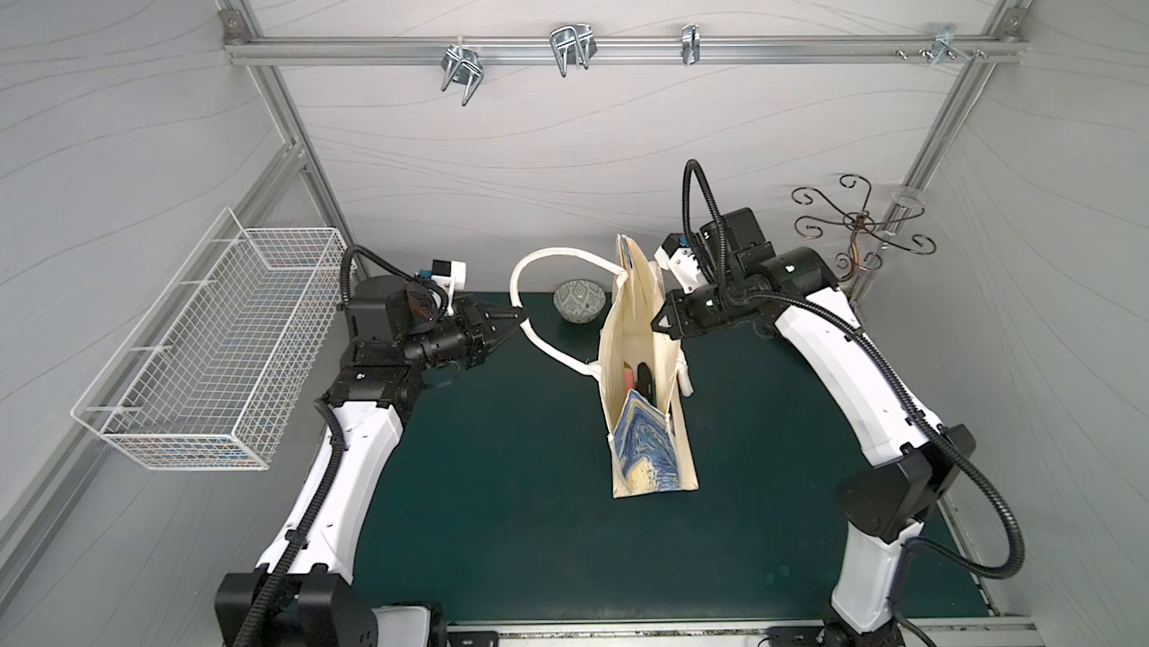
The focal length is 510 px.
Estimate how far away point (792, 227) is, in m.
0.892
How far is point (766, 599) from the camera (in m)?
0.817
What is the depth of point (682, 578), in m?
0.827
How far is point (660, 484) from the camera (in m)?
0.901
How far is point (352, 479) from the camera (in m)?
0.472
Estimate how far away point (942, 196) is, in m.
0.958
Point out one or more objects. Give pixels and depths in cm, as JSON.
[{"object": "copper jewelry stand black base", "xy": [863, 220], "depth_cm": 91.2}]
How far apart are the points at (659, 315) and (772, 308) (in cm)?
22.9
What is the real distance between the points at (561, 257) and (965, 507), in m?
0.859
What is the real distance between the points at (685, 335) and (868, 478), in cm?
27.5
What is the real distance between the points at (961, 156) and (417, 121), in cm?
100.2
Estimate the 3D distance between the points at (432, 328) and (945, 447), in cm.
56.1
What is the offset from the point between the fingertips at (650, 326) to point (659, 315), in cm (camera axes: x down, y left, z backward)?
-1.7, -0.9, 3.1
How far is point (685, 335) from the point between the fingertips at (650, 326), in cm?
11.2
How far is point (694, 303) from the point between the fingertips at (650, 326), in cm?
12.2
